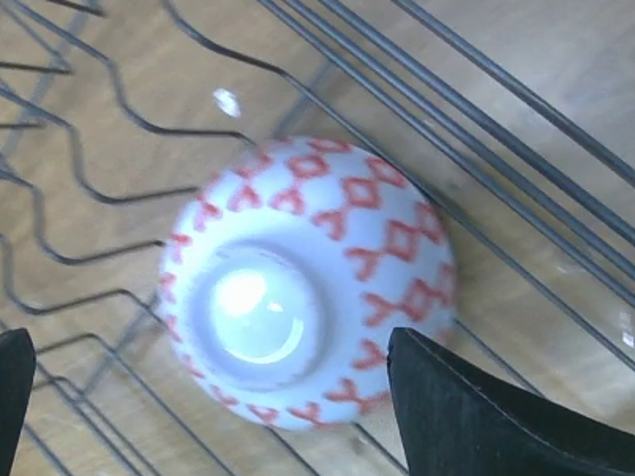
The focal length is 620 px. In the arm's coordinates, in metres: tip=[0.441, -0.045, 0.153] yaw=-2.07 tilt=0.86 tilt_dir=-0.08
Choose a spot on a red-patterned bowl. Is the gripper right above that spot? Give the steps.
Red-patterned bowl: at (311, 250)
Going straight down, the gripper lands at: (278, 310)
Gap right in the image ≈ 0.007 m
Gap up in the image ≈ 0.018 m
Image right, in the arm's axes = (cos(yaw), sin(yaw)) = (cos(-2.07), sin(-2.07)) = (-0.479, -0.878)
Image up, in the arm's axes = (-sin(yaw), cos(yaw)) = (0.878, -0.479)
Move = gap right × image right + gap up × image up = 0.007 × (-0.479, -0.878) + 0.018 × (0.878, -0.479) = (0.012, -0.015) m
New position = tip + move = (0.441, -0.045) + (0.012, -0.015) = (0.453, -0.060) m
Length of the move = √(0.012² + (-0.015)²) = 0.019 m
Lined up (within 0.02 m)? 0.019 < 0.02, so yes
